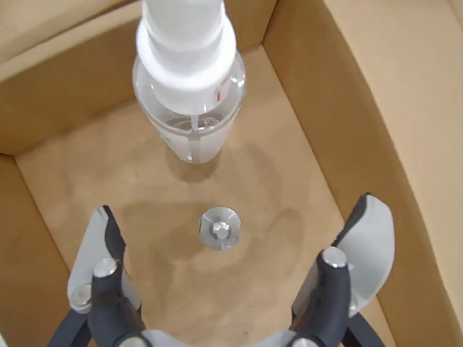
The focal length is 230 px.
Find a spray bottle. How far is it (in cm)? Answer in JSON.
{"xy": [189, 94], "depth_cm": 6.6}
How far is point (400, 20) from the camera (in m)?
0.14
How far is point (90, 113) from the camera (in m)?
0.16
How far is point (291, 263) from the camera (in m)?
0.18
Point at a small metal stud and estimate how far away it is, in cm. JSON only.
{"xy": [220, 235], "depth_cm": 17.7}
